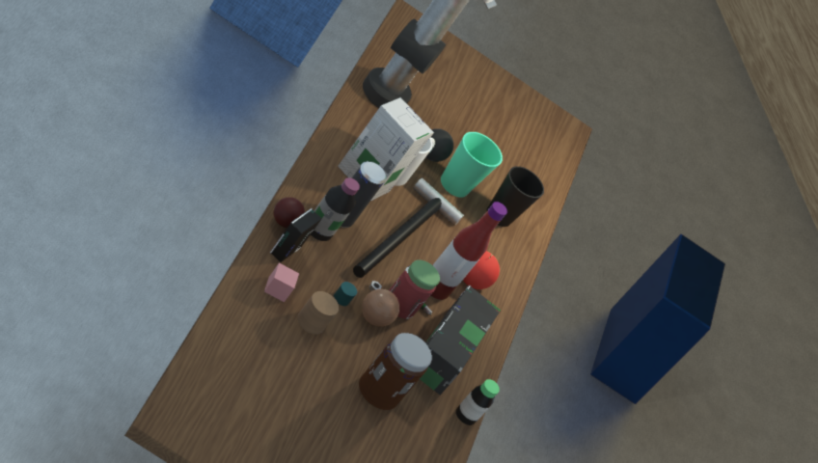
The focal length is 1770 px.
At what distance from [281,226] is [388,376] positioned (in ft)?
1.28

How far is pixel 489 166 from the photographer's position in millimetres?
3463

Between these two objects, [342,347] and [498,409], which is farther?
[498,409]

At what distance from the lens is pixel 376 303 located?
3118mm

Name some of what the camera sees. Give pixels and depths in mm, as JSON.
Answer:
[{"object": "ball", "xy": [441, 146], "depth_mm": 3524}, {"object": "bottle", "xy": [477, 402], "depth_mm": 3078}]

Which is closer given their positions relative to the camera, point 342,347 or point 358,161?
point 342,347

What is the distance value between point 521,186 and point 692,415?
1.48 metres

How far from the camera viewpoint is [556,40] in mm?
5726

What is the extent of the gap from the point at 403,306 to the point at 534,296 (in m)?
1.65

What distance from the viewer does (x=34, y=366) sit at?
3.76 metres

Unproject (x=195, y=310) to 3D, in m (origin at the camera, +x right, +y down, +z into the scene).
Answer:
(-0.495, 0.182, 4.109)

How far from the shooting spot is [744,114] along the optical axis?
603.7cm

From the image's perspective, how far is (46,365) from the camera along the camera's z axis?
148.76 inches

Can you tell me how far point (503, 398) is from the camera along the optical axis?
4453 mm

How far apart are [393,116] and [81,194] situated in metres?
1.15

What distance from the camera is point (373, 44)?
3734 millimetres

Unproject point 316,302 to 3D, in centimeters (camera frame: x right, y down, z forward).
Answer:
(-15.8, 12.2, 304.1)

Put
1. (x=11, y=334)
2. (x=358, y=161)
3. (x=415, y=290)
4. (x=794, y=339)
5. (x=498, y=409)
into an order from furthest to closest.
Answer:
(x=794, y=339)
(x=498, y=409)
(x=11, y=334)
(x=358, y=161)
(x=415, y=290)
